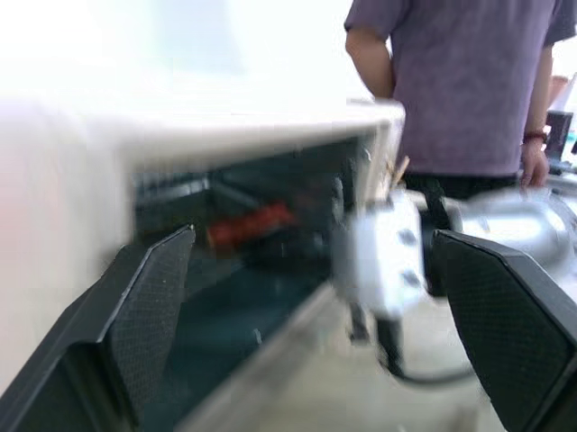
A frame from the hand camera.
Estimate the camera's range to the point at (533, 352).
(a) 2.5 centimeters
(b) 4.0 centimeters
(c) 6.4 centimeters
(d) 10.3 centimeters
(c)
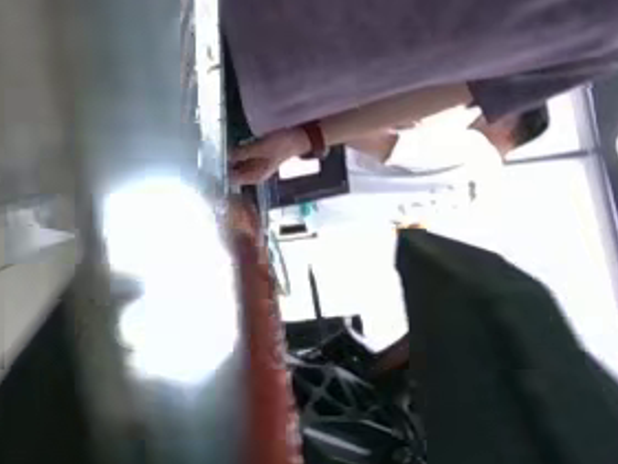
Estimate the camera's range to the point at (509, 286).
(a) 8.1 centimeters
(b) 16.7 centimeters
(a)
